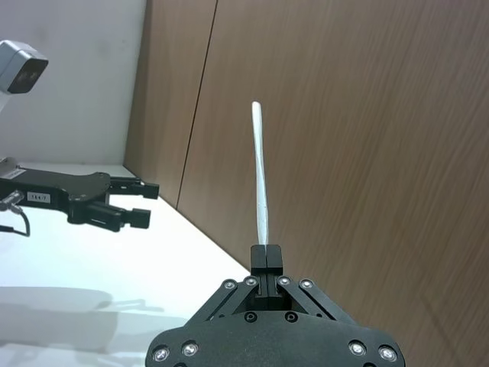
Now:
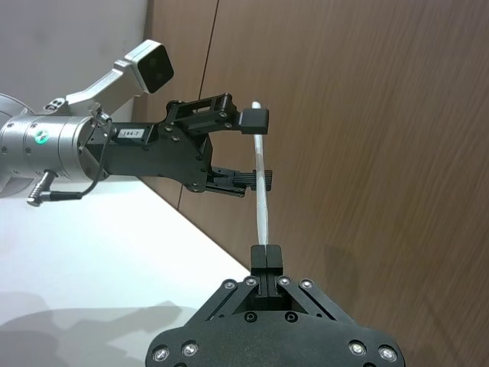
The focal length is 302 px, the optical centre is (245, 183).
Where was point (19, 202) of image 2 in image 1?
hidden
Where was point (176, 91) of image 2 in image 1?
[174, 88]
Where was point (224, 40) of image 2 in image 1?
[223, 38]
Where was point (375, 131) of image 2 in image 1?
[374, 130]
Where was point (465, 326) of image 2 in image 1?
[463, 325]
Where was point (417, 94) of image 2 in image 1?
[416, 92]
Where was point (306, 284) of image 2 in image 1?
on the gripper
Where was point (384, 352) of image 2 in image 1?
on the gripper
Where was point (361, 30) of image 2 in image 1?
[361, 28]
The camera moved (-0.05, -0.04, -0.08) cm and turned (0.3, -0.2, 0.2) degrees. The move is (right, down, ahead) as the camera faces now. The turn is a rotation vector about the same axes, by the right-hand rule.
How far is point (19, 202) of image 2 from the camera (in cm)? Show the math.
Same point in image 1: hidden, so can't triangulate
Depth by eye ≈ 61.1 cm
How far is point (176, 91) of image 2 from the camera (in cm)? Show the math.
Same point in image 1: (174, 88)
Lens distortion: small
Corrected for the turn = (174, 88) rotated by (-0.3, 0.2, -0.2) degrees = (175, 90)
Disparity in x = 175 − 176 = -1 px, too small to triangulate
Depth by eye ≈ 75.1 cm
